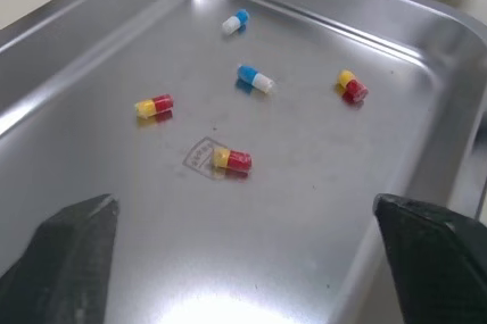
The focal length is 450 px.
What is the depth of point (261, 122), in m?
0.212
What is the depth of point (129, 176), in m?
0.185
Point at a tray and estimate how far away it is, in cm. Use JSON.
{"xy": [250, 288], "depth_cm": 15.8}
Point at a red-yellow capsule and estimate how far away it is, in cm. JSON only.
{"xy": [159, 104], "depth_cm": 20.6}
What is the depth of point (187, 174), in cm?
18.8
